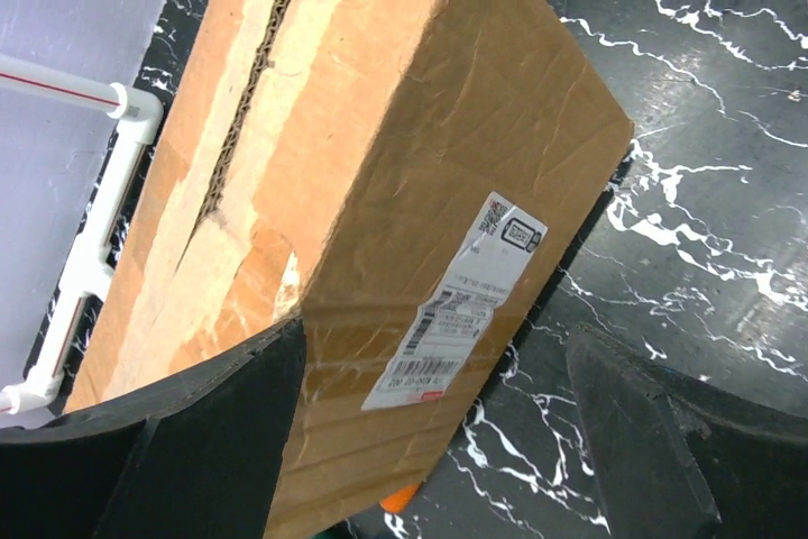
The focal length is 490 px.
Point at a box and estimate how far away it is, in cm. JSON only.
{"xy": [396, 137], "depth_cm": 15.9}
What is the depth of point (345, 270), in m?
0.175
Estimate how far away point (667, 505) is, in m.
0.083
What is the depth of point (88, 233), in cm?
51.9
